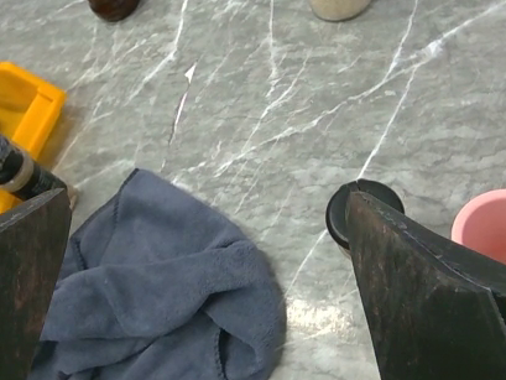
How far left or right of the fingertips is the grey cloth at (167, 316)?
Left by 1.4 inches.

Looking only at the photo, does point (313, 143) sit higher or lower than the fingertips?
Higher.

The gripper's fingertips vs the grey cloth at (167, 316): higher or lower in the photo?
Higher.

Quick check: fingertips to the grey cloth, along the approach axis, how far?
1.9 inches.

